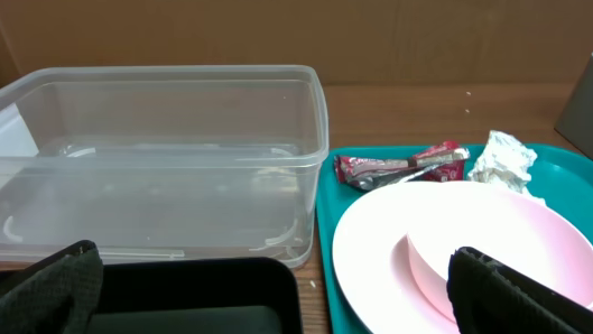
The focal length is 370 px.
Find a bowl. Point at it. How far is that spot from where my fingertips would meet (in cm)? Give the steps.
Where the fingertips would meet: at (273, 262), depth ≈ 9.5 cm
Bowl: at (485, 217), depth ≈ 29.6 cm
Ahead = object depth - fingertip depth = 29.6 - 9.5 = 20.1 cm
Right of the fingertips ≈ 17.2 cm
Down from the fingertips ≈ 3.6 cm
Total distance = √(ahead² + right² + down²) = √(20.1² + 17.2² + 3.6²) = 26.7 cm
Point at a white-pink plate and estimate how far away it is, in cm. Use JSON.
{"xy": [391, 306], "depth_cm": 24.9}
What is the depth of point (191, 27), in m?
0.580
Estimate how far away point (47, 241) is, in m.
0.300
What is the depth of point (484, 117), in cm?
51.0
